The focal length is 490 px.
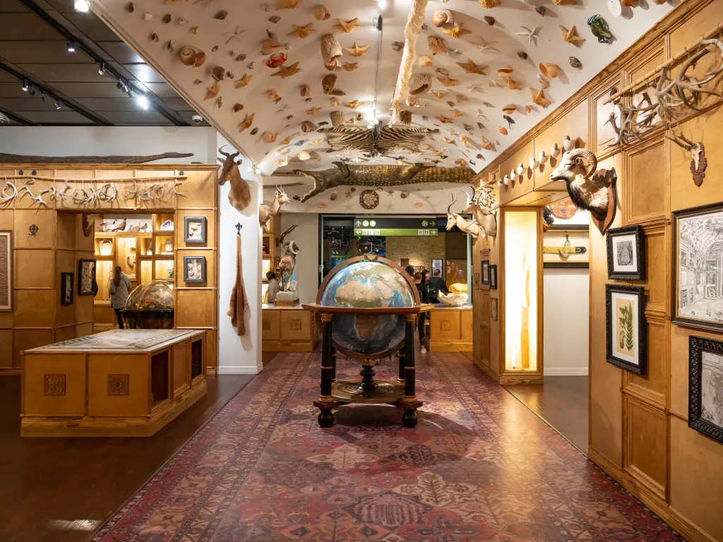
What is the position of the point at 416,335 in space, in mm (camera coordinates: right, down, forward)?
(1488, 1757, 13453)

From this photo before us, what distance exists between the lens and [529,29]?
16.3 feet

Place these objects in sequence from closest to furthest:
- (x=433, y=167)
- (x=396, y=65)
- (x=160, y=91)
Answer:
1. (x=396, y=65)
2. (x=160, y=91)
3. (x=433, y=167)

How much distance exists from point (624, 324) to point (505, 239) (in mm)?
4079

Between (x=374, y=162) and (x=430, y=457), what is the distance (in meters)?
9.51

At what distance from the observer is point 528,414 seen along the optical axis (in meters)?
6.26

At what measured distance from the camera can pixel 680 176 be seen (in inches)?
135

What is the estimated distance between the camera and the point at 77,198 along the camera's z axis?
884 centimetres

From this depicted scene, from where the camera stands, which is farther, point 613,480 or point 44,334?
point 44,334

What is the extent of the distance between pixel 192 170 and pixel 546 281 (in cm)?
651

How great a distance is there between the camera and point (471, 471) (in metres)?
4.47

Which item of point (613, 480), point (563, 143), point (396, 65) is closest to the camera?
point (613, 480)

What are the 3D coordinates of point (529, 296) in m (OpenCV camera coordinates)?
(2.77, 0.41, 8.16)

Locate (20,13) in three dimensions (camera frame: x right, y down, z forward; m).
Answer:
(-3.87, -2.93, 5.61)

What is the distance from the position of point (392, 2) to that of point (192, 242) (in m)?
5.49

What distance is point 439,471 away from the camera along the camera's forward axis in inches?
177

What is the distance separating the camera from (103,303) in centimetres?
1265

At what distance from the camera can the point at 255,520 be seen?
356 centimetres

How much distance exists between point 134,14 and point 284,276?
7879 mm

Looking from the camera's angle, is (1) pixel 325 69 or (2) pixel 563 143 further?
(1) pixel 325 69

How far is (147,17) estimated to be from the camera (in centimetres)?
431

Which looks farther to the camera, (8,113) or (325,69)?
(8,113)

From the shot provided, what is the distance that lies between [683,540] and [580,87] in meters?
4.05
